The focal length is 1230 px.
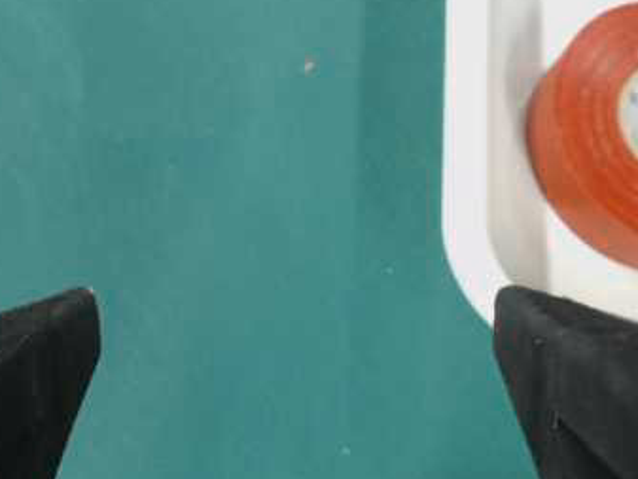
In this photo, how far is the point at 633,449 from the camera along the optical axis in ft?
0.354

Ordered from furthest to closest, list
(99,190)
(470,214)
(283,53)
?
(283,53) → (99,190) → (470,214)

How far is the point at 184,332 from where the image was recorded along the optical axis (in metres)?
0.300

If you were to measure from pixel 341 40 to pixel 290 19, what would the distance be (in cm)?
1.5

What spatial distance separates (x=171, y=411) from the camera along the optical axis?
29.2 centimetres

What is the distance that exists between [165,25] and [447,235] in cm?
10.3

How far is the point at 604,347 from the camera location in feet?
0.394

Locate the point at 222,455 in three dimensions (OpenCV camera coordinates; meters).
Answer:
(-0.023, 0.051, 0.291)

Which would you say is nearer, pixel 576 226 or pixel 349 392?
pixel 349 392

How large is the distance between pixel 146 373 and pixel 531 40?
0.148m

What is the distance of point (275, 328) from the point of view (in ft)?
1.004

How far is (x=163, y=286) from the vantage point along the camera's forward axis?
30.3 cm

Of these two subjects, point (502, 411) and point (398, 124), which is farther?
point (398, 124)

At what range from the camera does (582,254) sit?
33.1 cm

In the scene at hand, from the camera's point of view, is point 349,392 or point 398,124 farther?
point 398,124

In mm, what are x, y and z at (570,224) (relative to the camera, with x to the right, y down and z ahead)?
(67, -4, 331)

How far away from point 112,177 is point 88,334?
6.40 inches

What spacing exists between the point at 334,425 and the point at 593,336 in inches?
7.08

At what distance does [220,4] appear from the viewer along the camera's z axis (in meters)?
0.338

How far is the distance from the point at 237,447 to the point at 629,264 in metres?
0.118

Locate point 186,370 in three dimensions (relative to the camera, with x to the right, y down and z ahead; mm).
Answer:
(-32, 32, 297)

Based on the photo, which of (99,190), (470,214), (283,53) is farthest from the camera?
(283,53)

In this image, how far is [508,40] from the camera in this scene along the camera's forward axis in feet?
1.153
